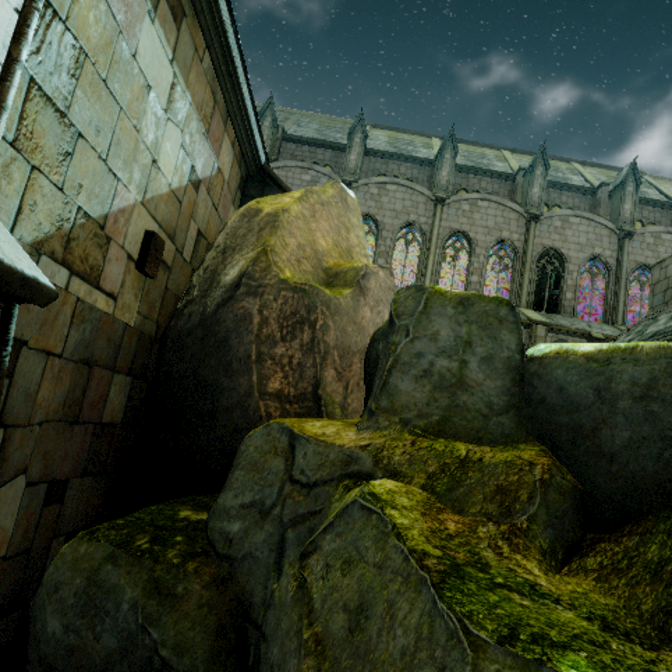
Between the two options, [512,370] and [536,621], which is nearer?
[536,621]

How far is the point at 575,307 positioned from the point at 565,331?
439 centimetres

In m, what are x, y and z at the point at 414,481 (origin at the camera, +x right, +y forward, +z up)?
(0.43, 2.34, -0.79)

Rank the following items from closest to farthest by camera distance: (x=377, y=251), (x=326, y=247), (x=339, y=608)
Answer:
(x=339, y=608) → (x=326, y=247) → (x=377, y=251)

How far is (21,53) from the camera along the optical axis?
99.4 inches

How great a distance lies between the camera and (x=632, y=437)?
7.40 feet

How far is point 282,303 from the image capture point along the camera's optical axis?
4817 mm

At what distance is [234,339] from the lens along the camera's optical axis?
4657mm

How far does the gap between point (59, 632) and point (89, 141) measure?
4.14 m

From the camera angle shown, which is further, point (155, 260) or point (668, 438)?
point (155, 260)

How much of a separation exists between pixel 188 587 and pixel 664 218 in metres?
40.4

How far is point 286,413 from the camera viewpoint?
4375 mm

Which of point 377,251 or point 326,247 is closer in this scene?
point 326,247

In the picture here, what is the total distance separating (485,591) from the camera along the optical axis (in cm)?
144

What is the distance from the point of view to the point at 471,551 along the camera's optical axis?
1.78m

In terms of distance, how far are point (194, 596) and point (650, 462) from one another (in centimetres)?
276

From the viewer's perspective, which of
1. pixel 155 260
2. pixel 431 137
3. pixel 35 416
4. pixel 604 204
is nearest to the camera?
pixel 35 416

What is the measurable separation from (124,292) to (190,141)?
2.57 metres

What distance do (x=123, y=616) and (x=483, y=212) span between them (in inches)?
1188

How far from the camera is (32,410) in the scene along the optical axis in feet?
13.5

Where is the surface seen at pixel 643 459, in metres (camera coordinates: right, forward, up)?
(1.57, 2.20, -0.64)

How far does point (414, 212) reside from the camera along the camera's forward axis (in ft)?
95.9

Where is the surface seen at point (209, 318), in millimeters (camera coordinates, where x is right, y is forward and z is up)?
(-1370, 4946, 170)
